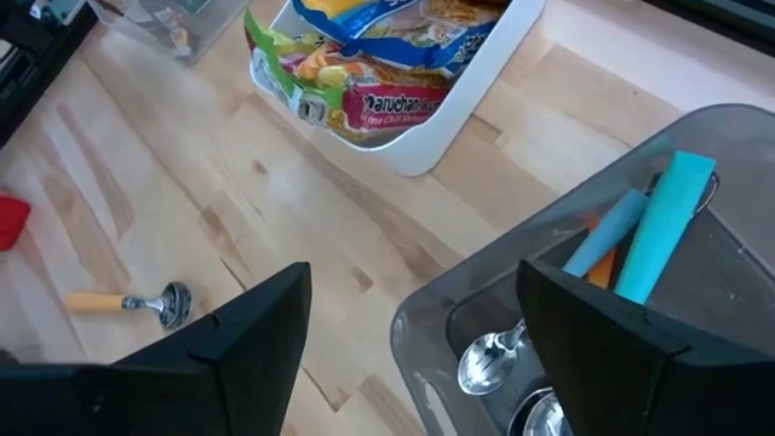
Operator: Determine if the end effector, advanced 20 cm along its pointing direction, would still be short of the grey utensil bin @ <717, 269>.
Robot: no
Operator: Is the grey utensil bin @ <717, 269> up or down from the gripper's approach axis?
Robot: down
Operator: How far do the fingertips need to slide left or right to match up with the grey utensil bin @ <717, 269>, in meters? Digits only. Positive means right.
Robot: 0.177
